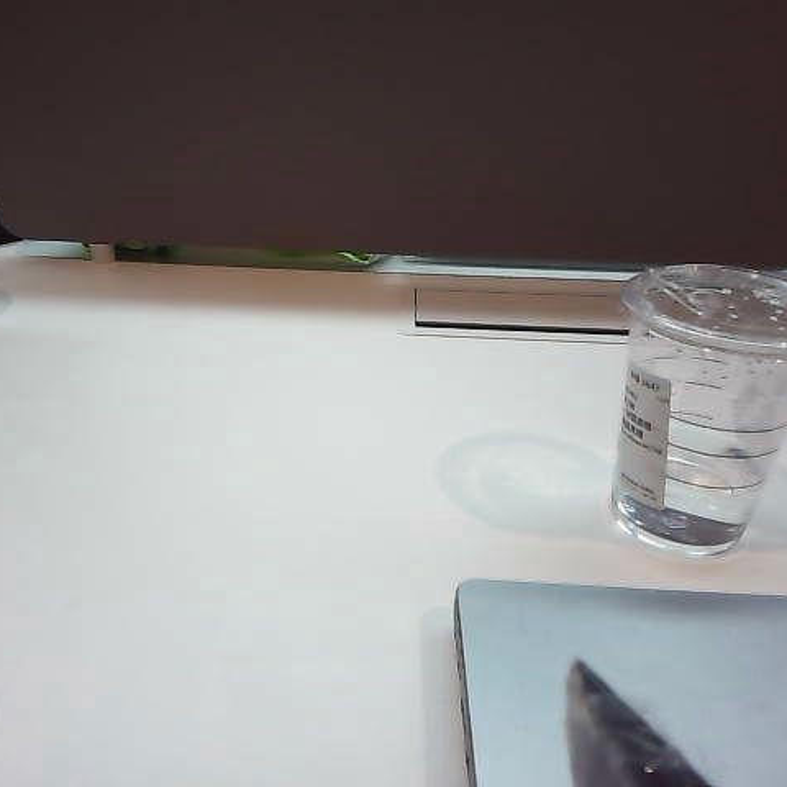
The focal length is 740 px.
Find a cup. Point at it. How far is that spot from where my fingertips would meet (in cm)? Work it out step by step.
Where the fingertips would meet: pixel (272, 693), depth ~ 9.5 cm
Cup: pixel (730, 343), depth ~ 30.4 cm
Ahead = object depth - fingertip depth = 30.4 - 9.5 = 20.9 cm
Right of the fingertips ~ 16.6 cm
Down from the fingertips ~ -5.9 cm
Total distance = sqrt(ahead**2 + right**2 + down**2) = sqrt(20.9**2 + 16.6**2 + (-5.9)**2) = 27.3 cm
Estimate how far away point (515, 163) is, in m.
0.676
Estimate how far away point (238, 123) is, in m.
0.681
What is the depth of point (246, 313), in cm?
63.6
